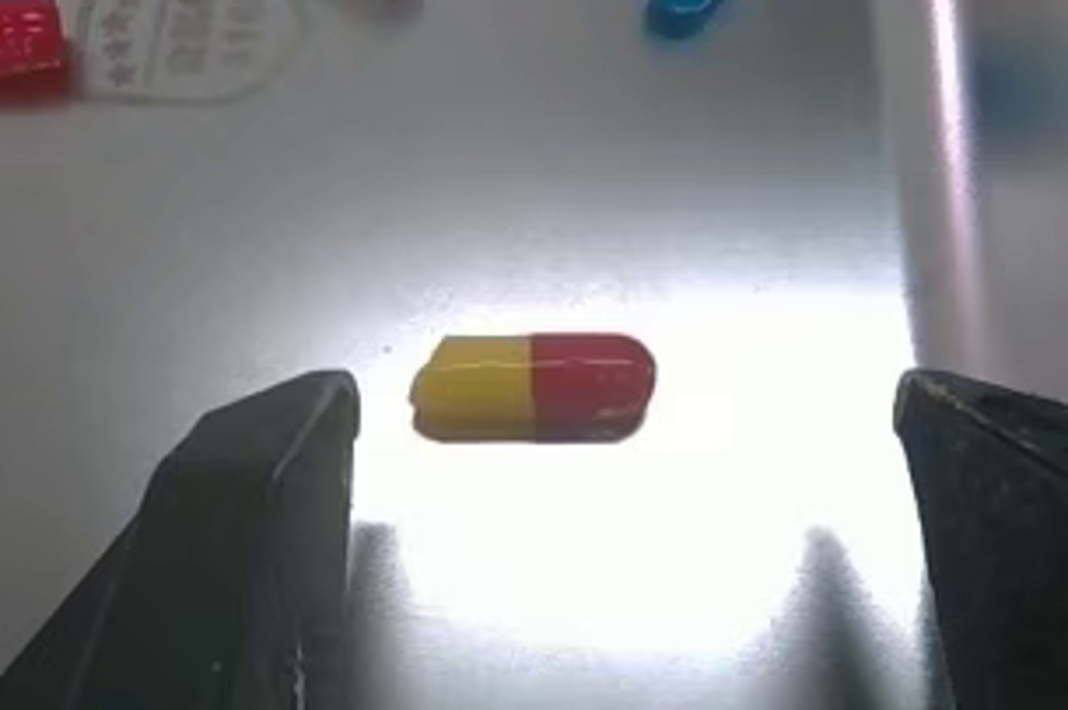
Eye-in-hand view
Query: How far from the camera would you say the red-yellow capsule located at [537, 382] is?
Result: 119 mm
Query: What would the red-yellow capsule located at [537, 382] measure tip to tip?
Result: 21 mm
